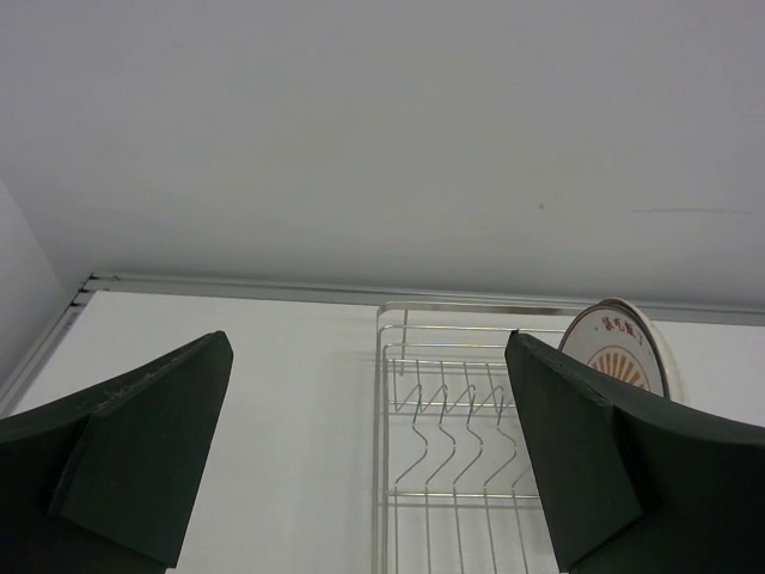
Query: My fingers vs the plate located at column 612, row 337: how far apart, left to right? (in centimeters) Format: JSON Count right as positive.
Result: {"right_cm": 23.0}
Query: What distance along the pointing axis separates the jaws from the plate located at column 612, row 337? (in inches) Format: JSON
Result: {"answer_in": 6.8}
